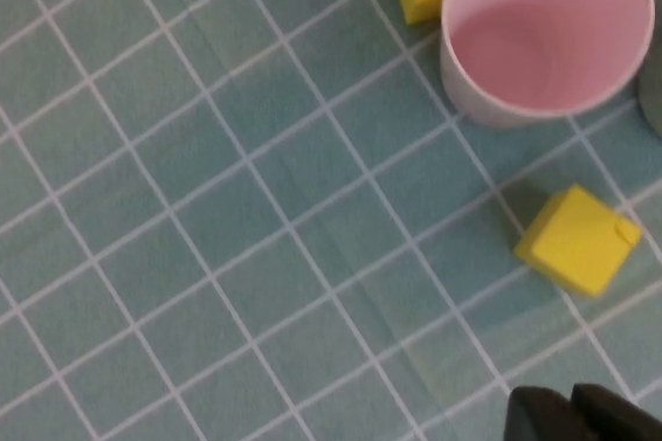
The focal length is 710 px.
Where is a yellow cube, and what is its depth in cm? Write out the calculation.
Position in the image: (578, 239)
Edge pixels: (538, 214), (618, 269)
Size in pixels = sqrt((618 - 538)^2 + (269 - 214)^2) = 97 px
True size: about 4.4 cm
Distance from the camera = focal length * true size / size in pixels = 710 * 4.4 / 97 = 32.2 cm
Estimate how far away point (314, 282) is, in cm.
36.9
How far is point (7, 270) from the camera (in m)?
0.387
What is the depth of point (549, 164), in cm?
35.8
